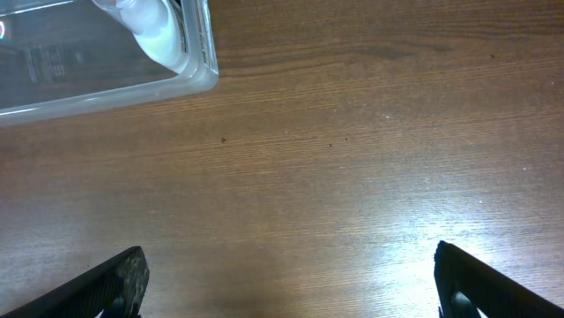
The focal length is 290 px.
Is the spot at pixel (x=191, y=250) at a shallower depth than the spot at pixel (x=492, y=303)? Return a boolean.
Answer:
False
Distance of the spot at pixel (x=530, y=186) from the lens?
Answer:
30.0 centimeters.
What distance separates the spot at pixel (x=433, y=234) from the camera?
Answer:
31.1 centimeters.
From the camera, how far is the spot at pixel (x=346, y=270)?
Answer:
32.1 centimeters.
